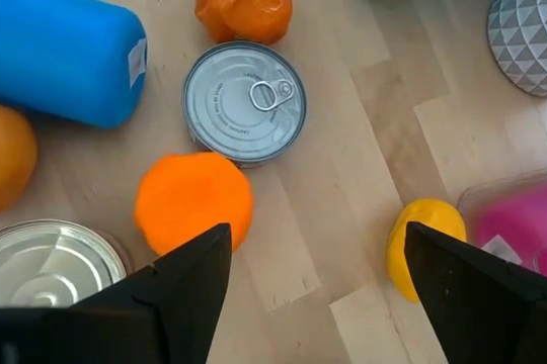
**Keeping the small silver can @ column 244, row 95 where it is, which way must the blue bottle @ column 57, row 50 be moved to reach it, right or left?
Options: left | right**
right

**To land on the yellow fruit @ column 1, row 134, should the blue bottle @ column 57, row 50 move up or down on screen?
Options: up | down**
down

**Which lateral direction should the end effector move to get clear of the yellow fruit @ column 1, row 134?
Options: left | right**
right

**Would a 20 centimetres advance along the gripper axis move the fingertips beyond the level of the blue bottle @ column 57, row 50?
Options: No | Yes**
Yes

